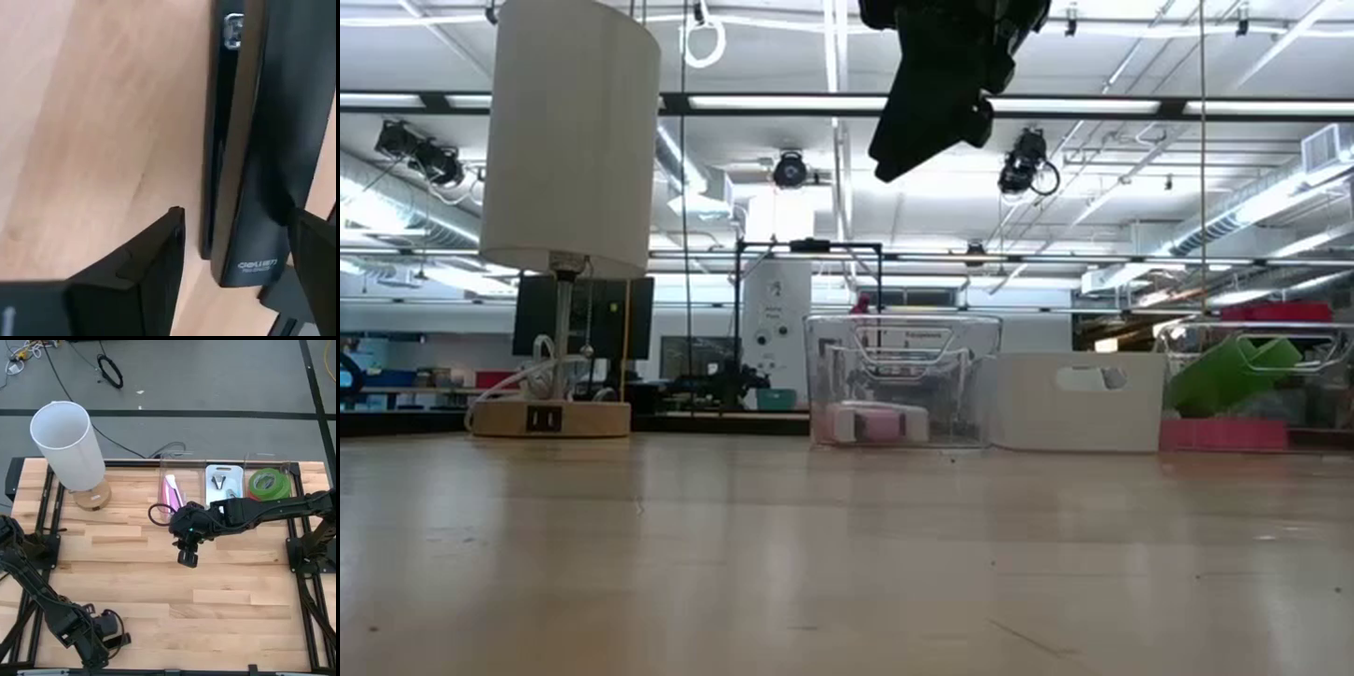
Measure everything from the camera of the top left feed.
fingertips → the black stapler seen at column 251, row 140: 3 centimeters
